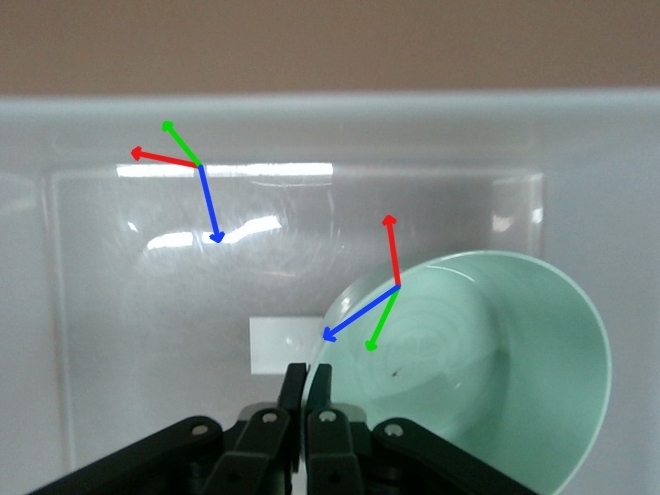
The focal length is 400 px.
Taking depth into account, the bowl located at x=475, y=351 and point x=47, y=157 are 25.1 centimeters apart.
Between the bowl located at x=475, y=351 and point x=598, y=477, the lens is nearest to the bowl located at x=475, y=351.
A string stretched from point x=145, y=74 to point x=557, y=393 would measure 27.1 centimeters.
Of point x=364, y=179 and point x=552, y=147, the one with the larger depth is point x=364, y=179.
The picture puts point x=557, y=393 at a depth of 16.4 centimeters.
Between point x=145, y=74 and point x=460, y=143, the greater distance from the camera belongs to point x=145, y=74.
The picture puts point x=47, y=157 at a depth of 22.1 centimeters.
